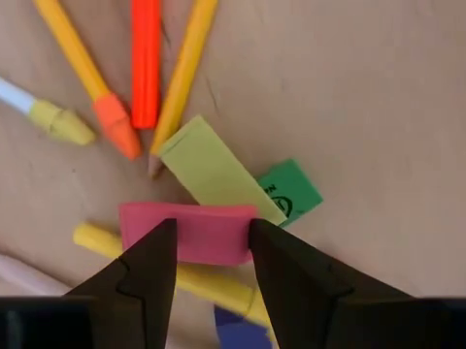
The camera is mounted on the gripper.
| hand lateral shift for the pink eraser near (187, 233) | left by 11 millimetres |
